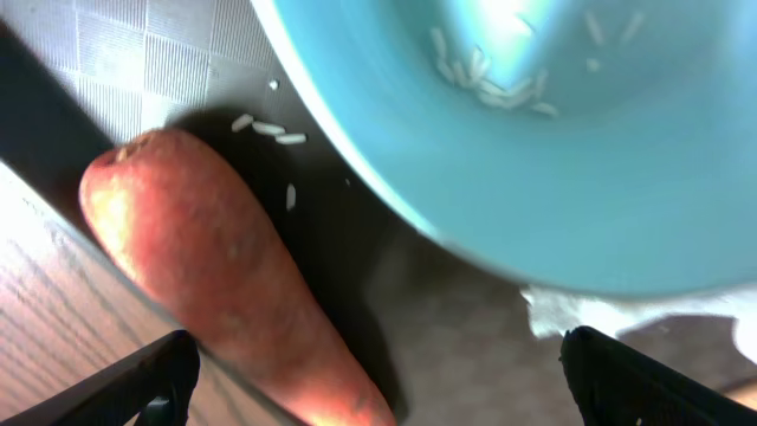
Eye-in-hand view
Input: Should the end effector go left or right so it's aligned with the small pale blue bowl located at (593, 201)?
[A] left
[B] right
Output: B
